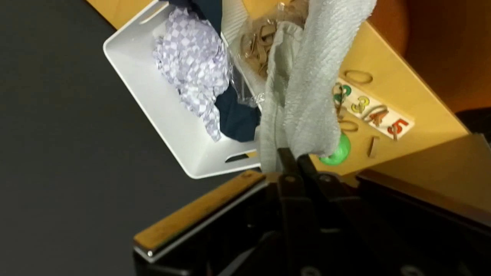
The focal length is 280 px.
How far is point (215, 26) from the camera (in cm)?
47.9
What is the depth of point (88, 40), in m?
0.726
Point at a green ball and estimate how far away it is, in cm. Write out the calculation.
Position in the image: (336, 161)
Opposite edges: (327, 164), (349, 140)
Apparent size = sqrt((349 - 327)^2 + (164 - 140)^2) = 33 px
Physical size: about 7.6 cm
Distance = focal length * physical size / apparent size = 280 * 7.6 / 33 = 64.5 cm
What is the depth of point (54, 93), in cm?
62.8
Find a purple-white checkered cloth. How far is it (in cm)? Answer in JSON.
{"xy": [190, 52], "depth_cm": 57.1}
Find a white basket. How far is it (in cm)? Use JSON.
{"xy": [201, 154], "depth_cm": 76.5}
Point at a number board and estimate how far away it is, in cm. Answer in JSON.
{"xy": [360, 104], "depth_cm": 61.4}
